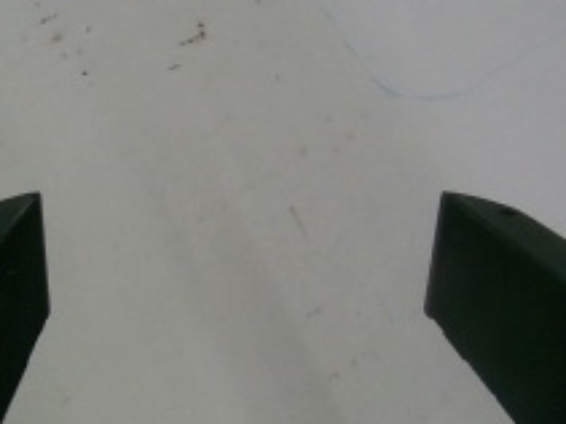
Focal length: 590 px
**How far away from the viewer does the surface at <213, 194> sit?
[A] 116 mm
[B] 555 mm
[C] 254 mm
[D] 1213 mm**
C

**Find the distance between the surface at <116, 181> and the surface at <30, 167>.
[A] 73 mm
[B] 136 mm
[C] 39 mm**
C

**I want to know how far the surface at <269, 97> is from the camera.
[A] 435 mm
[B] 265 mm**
B

